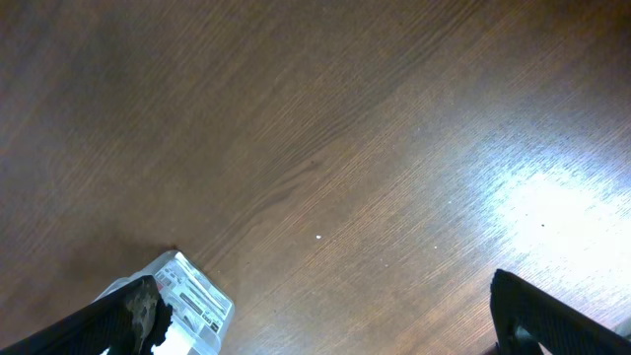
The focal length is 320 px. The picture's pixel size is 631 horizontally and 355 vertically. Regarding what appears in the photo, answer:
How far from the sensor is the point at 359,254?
372mm

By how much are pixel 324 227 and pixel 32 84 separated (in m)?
0.368

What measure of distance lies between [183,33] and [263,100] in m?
0.108

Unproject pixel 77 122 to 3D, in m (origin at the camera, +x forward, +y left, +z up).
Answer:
(0.362, 0.269, 0.062)

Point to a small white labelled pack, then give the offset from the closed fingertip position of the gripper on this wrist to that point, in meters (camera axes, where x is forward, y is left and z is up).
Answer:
(192,302), offset (0.255, 0.132, -0.103)

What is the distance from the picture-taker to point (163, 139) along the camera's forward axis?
0.358 m

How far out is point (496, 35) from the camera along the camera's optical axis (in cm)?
31.1

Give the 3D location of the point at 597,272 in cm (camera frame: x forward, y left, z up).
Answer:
(35.7, -32.1, -10.8)

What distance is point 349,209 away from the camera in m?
0.360

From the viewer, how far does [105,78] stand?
0.349 metres

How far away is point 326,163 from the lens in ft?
1.150

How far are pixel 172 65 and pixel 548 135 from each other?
402 millimetres

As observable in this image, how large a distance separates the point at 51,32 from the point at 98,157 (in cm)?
14.0

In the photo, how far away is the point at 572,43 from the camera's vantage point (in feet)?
1.009

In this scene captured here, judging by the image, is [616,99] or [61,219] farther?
[61,219]

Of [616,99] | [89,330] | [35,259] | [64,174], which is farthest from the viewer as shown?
[35,259]

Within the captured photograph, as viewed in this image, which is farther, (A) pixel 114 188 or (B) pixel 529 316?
(A) pixel 114 188

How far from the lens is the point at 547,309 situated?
7.0 cm
